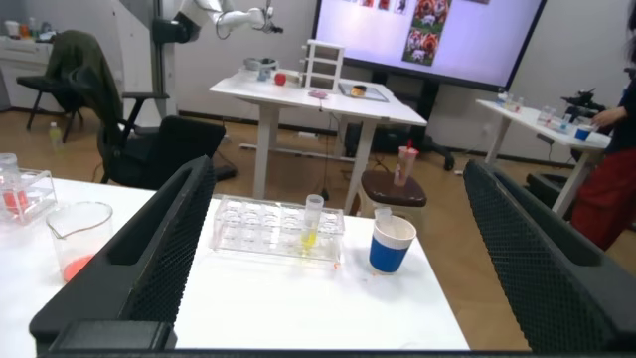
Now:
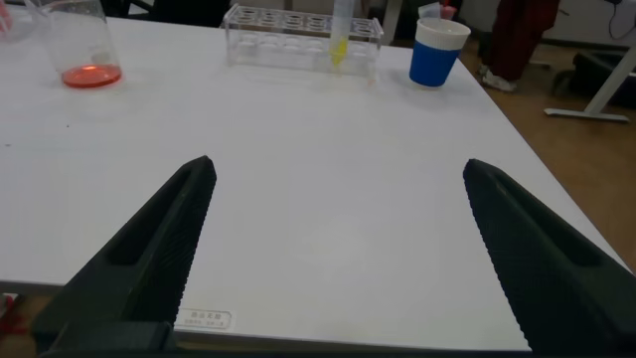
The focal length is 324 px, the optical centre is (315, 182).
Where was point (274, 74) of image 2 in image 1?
[252, 259]
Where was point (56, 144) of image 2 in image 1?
out of view
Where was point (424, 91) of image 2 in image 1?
[381, 276]
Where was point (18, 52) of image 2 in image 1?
[26, 239]
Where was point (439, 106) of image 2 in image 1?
[393, 296]
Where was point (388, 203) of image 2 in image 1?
out of view
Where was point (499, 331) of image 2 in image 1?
out of view
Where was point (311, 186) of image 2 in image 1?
out of view
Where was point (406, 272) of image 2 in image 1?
out of view
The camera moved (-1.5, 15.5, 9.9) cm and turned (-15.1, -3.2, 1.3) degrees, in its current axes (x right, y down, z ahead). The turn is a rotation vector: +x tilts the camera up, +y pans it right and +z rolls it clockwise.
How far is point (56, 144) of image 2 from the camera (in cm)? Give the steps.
In image 1: out of view, so can't triangulate
Depth by eye ≈ 33.5 cm
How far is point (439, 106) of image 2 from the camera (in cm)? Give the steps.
In image 1: (393, 296)
Lens distortion: small
Without the rotation = (393, 296) rotated by (15.1, 3.2, -1.3) degrees = (409, 205)
Parallax in y = 205 − 106 = 99 px
Pixels from centre = 205 − 182 = 23 px
Depth = (focal length × move down − pixels from centre × move ahead) / parallax = (324 × 15.5 − 23 × 9.9) / 99 = (5022 − 227.7) / 99 = 4794.3 / 99 = 48.4 cm
